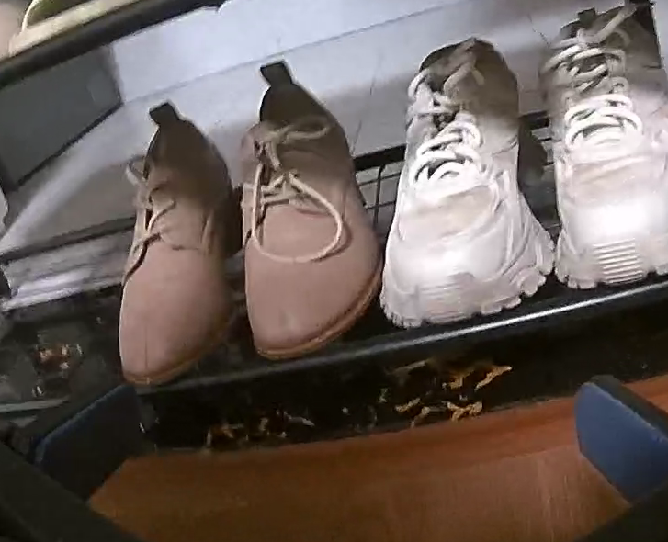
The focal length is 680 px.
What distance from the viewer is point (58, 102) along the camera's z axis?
151.8 centimetres

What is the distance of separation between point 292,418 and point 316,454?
0.041m

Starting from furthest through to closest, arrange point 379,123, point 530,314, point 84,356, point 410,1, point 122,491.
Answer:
1. point 410,1
2. point 379,123
3. point 84,356
4. point 122,491
5. point 530,314

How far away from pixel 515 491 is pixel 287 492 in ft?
0.406

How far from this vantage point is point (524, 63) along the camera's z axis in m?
0.977

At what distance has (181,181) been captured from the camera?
0.457m

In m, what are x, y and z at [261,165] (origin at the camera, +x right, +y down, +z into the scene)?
(-0.045, -0.065, 0.421)

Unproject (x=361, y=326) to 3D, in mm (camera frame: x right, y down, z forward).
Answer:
(16, 32, 393)

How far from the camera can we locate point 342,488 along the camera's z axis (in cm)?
35.3

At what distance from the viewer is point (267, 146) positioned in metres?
0.420

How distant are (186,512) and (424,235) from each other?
0.205 m

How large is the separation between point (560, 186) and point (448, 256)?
0.081 metres

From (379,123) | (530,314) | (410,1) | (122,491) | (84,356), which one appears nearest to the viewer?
(530,314)

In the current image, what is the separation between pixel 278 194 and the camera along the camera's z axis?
1.376ft

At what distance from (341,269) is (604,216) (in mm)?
151

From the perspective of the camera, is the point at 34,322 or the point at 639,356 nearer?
the point at 639,356

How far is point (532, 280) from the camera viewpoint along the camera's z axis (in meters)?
0.348

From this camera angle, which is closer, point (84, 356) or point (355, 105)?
point (84, 356)

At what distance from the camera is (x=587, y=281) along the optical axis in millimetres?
328

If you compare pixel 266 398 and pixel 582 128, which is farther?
pixel 266 398

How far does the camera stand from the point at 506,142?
15.21 inches

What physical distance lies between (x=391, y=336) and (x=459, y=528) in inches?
4.30

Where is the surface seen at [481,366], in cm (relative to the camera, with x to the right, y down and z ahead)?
(8.8, 5.8, 40.2)
